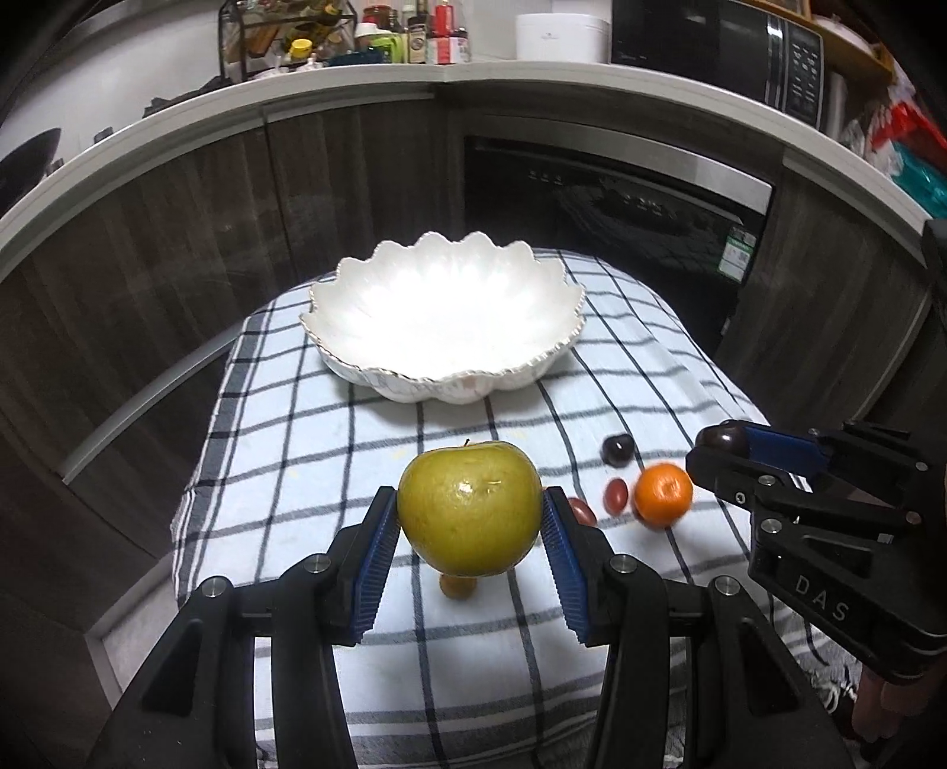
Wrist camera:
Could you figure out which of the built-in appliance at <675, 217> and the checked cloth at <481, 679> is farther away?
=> The built-in appliance.
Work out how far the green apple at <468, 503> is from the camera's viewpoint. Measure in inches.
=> About 4 in.
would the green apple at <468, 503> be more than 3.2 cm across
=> Yes.
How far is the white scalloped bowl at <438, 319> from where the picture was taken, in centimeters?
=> About 42 cm.
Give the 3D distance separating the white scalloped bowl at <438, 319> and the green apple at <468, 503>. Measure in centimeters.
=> About 35 cm.
